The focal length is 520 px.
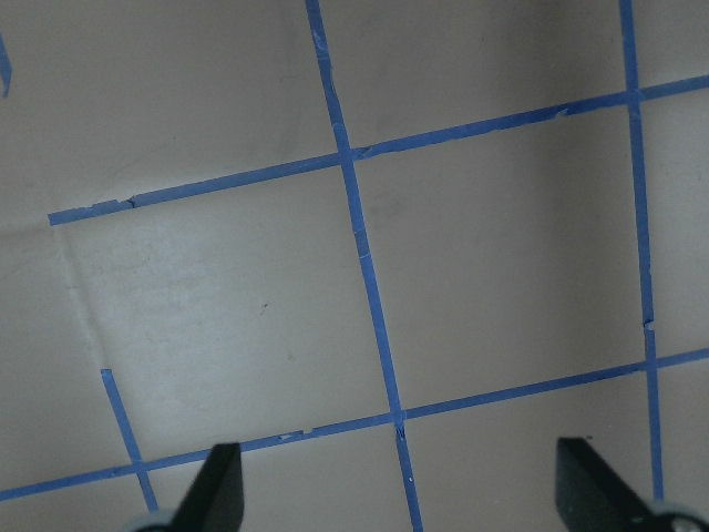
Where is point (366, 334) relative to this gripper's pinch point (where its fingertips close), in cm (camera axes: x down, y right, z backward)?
(0.3, -0.4, -29.6)

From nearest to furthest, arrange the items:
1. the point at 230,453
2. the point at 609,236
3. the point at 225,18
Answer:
the point at 230,453 < the point at 225,18 < the point at 609,236

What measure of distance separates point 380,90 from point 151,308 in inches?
10.46

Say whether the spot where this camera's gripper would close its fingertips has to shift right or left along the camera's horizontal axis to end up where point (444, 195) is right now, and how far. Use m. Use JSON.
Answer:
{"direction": "right", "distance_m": 0.061}

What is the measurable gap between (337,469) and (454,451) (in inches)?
4.43

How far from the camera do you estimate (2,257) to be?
0.429 metres

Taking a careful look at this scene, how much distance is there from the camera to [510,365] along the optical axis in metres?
0.468

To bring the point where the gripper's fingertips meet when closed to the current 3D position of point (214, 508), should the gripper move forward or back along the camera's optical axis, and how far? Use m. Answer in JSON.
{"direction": "back", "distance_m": 0.041}

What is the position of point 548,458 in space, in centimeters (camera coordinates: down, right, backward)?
(18.4, 18.4, -49.3)

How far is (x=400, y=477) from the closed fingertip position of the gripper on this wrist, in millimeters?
364

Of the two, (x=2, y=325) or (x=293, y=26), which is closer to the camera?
(x=293, y=26)

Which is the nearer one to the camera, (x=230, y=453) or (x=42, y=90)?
(x=230, y=453)

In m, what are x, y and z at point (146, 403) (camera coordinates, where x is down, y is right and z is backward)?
(0.125, -0.190, -0.465)

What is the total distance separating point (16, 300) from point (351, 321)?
0.944 ft

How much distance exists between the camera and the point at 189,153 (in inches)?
16.30

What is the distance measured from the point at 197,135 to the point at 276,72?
80 mm

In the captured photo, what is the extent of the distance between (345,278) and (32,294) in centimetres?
26.7

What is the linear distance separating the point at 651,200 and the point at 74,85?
47.8 centimetres

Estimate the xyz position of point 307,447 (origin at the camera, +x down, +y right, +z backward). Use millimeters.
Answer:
(169, -46, -482)

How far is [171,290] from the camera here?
44.1cm

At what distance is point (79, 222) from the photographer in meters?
0.424

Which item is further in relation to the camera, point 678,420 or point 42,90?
point 678,420

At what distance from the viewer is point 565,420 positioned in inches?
19.03

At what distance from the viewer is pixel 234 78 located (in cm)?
40.2

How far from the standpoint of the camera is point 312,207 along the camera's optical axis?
16.85 inches

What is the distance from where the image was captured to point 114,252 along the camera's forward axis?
43.2cm

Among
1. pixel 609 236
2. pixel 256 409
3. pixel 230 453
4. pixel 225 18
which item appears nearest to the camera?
pixel 230 453
